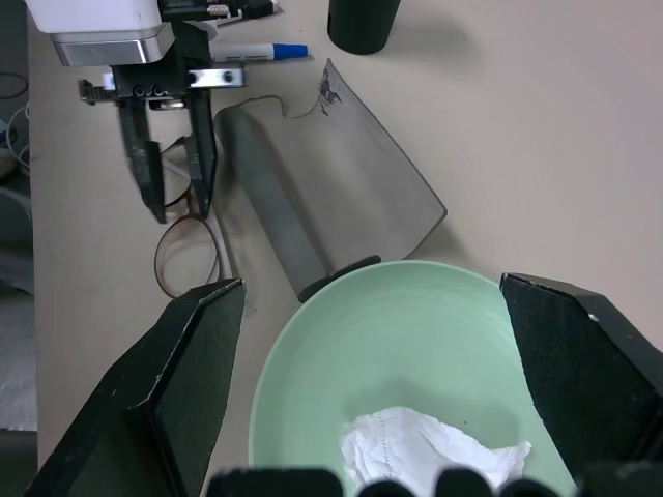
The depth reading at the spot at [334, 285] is 22.2 centimeters.
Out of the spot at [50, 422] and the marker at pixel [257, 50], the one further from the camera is the marker at pixel [257, 50].
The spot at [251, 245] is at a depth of 24.8 centimeters.
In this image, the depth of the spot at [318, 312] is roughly 22.4 centimeters.
